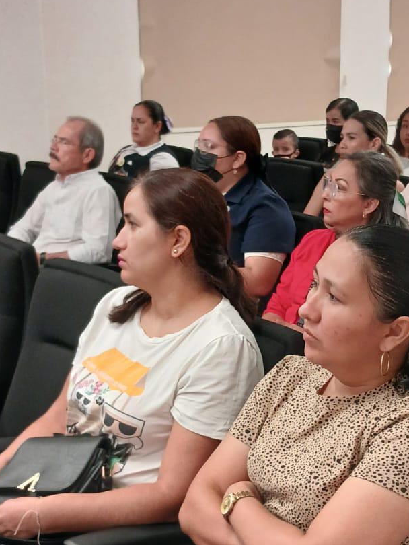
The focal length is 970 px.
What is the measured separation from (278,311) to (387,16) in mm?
6093

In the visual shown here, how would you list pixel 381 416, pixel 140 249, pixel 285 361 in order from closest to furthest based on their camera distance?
pixel 381 416, pixel 285 361, pixel 140 249

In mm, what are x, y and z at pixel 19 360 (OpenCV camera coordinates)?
(-435, 208, 2309)

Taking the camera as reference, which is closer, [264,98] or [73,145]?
[73,145]

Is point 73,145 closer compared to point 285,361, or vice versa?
point 285,361

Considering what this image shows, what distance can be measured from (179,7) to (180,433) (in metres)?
6.03

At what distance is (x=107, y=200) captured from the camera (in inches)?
158

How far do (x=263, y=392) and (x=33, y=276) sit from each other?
43.3 inches

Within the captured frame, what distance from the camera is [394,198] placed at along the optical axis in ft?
8.84

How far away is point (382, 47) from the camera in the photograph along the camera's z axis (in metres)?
8.43

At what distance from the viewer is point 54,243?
13.5 ft

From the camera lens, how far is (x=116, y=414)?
5.84 feet

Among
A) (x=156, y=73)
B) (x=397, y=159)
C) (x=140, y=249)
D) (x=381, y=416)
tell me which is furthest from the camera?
(x=156, y=73)

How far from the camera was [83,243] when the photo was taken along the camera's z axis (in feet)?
13.1

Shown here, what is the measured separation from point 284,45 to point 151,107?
2.86 metres

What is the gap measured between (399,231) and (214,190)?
1.92 feet

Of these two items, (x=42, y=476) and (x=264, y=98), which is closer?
(x=42, y=476)

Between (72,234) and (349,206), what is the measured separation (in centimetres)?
179

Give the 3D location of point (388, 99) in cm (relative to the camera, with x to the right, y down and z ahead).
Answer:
(162, -152, 860)

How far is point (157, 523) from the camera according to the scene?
163 cm

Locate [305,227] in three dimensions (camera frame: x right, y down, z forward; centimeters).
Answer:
(33, -15, 318)

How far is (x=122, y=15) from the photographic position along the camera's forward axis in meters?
6.98

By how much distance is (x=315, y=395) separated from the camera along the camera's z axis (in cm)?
142
